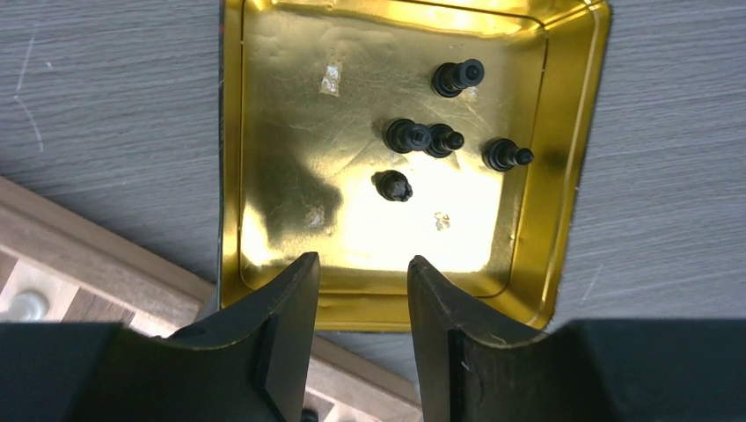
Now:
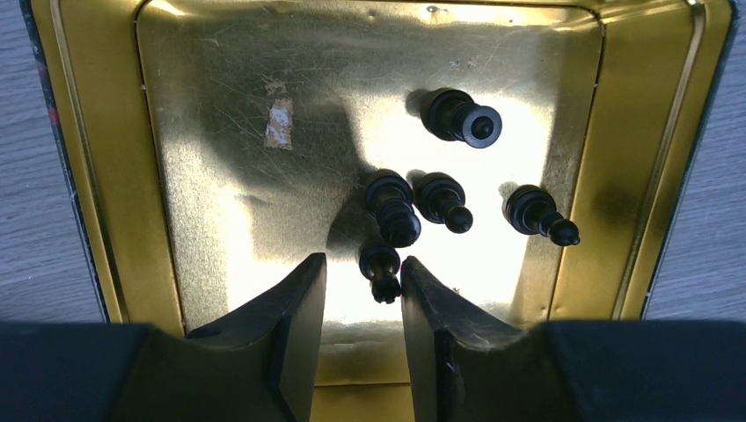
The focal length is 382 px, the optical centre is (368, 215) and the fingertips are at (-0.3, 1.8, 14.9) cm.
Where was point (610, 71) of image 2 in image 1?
[551, 60]
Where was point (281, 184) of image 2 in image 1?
[327, 121]
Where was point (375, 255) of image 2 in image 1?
[389, 178]
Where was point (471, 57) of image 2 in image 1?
[462, 43]
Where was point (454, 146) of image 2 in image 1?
[451, 103]
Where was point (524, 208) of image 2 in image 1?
[496, 149]
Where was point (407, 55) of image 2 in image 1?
[421, 40]
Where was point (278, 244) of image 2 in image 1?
[317, 164]
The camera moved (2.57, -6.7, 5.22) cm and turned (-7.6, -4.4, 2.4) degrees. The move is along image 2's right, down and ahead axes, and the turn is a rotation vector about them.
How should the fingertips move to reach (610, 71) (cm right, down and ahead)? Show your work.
Same point in image 1: (551, 60)
Lens distortion: small
Without the rotation = (551, 60) rotated by (7.6, 4.4, -2.4) degrees = (594, -20)
Parallax in y = -20 - 71 = -91 px
Pixels from centre = -20 - 215 = -235 px
Depth = (focal length * move down - pixels from centre * move ahead) / parallax = (382 * (-6.7) - (-235) * 5.22) / (-91) = (-2559.4 - (-1226.7)) / (-91) = -1332.7 / (-91) = 14.6 cm
Right of the camera ≈ 9.4 cm
Down from the camera ≈ -5.6 cm
From the fingertips = (right, down, depth) - fingertips = (9.4, -5.6, 14.6) - (-0.3, 1.8, 14.9) = (9.7, -7.4, -0.3) cm
Is that point where the fingertips would close? no
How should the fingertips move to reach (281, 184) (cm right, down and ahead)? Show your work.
Same point in image 1: (327, 121)
Lens distortion: small
Without the rotation = (327, 121) rotated by (7.6, 4.4, -2.4) degrees = (350, 67)
Parallax in y = 67 - 184 = -117 px
Pixels from centre = 67 - 215 = -148 px
Depth = (focal length * move down - pixels from centre * move ahead) / parallax = (382 * (-6.7) - (-148) * 5.22) / (-117) = (-2559.4 - (-772.56)) / (-117) = -1786.84 / (-117) = 15.3 cm
Right of the camera = (x - centre x) * depth / focal length = (281 - 368) * 15.3 / 382 = -3.5 cm
Down from the camera = (y - centre y) * depth / focal length = (184 - 215) * 15.3 / 382 = -1.2 cm
From the fingertips = (right, down, depth) - fingertips = (-3.5, -1.2, 15.3) - (-0.3, 1.8, 14.9) = (-3.2, -3.0, 0.4) cm
Is that point where the fingertips would close? no
